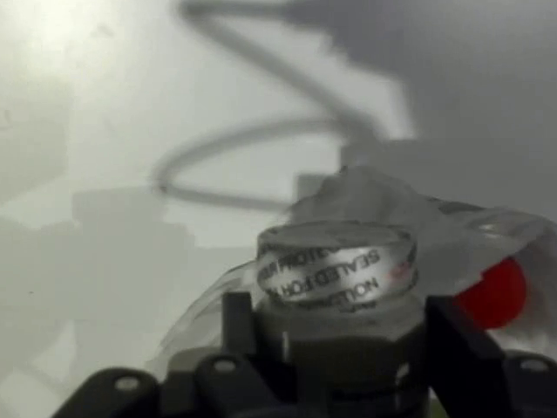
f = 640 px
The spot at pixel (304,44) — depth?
311 millimeters.
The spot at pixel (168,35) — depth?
304 millimeters.
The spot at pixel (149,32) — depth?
303 millimeters.
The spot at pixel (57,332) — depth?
343 millimeters.
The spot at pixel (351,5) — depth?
308 millimeters.
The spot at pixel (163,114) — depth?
315 millimeters.
